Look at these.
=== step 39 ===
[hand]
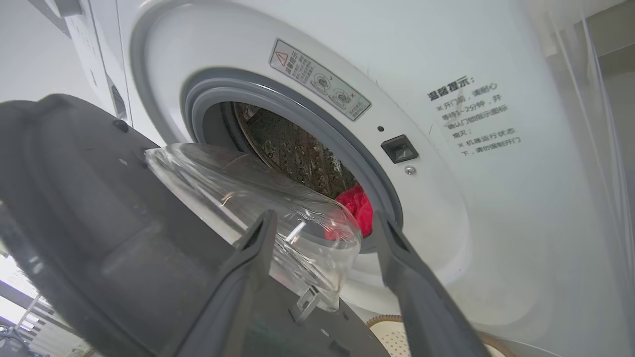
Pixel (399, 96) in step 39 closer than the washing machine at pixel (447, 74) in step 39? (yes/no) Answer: No.
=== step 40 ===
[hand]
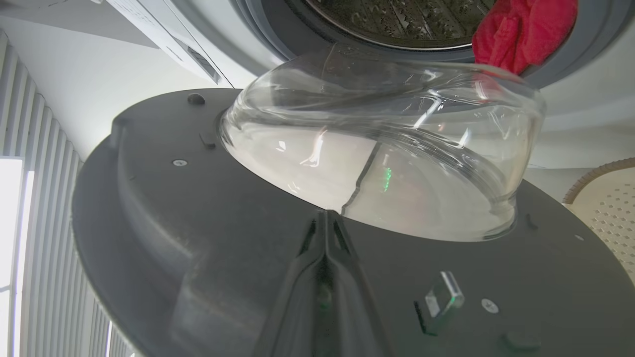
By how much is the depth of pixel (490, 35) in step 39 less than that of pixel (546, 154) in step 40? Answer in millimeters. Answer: 253
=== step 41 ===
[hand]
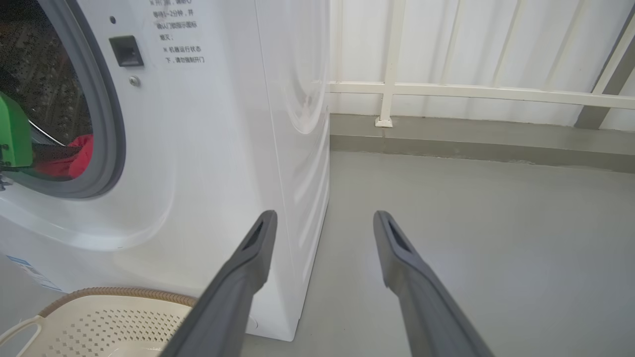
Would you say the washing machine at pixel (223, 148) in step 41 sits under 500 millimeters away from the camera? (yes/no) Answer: Yes.
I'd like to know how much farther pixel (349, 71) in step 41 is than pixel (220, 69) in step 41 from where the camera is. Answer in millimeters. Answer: 910
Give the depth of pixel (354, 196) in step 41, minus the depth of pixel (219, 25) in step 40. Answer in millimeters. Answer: 570
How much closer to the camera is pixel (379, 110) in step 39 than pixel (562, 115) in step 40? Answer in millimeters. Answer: 86
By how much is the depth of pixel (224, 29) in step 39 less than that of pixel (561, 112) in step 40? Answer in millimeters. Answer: 69
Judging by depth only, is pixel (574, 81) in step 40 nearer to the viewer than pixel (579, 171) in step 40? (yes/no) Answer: Yes.
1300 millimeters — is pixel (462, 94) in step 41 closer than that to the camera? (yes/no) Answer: Yes.
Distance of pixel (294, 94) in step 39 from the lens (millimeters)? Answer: 207
